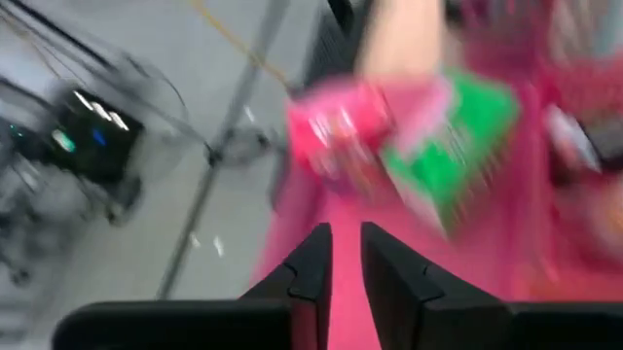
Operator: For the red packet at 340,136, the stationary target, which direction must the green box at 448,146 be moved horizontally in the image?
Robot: left
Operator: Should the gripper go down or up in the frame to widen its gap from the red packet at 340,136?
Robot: down
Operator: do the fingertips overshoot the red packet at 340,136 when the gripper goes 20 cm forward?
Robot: yes
